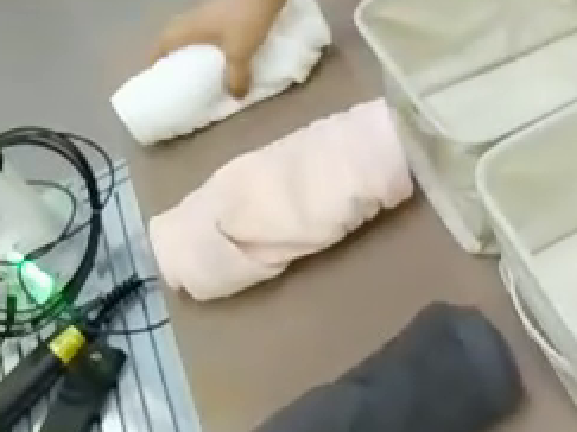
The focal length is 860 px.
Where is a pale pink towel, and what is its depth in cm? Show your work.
Pixel: (279, 205)
Edges: (160, 264), (400, 144)
Apparent size = sqrt((400 - 160)^2 + (264 - 144)^2) = 268 px
Real size ≈ 23.3 cm
Depth = focal length * real size / apparent size = 860 * 23.3 / 268 = 74.8 cm
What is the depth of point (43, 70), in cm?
277.9
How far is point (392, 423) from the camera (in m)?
0.585
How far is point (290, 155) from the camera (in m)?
0.740
